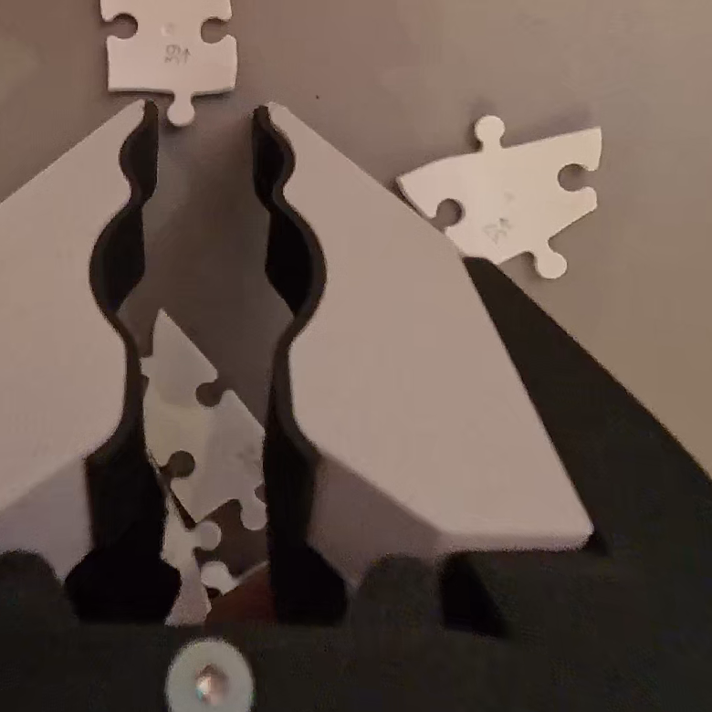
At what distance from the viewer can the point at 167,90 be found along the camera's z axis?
14.0 centimetres

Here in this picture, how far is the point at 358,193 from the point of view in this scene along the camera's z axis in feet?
0.348

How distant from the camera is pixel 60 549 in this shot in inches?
2.85

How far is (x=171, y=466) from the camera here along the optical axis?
0.516 feet

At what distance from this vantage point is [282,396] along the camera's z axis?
0.256 feet

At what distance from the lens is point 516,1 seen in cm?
14.8

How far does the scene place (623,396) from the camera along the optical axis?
0.281 ft

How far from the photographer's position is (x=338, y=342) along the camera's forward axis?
0.085 meters

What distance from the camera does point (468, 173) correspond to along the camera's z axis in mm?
152
